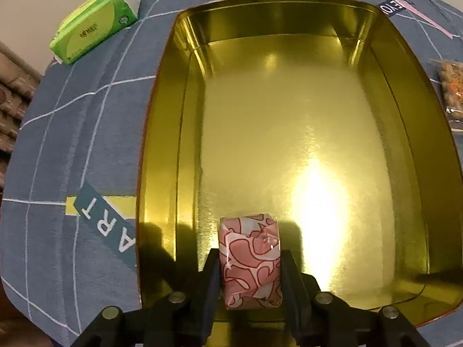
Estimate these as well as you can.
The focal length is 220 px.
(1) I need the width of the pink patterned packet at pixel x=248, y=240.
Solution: 2.9 centimeters.
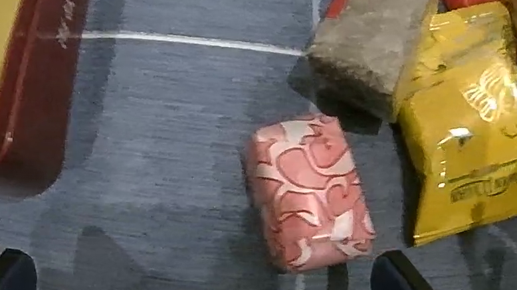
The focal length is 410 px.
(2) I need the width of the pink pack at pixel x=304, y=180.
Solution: 3.4 centimeters.
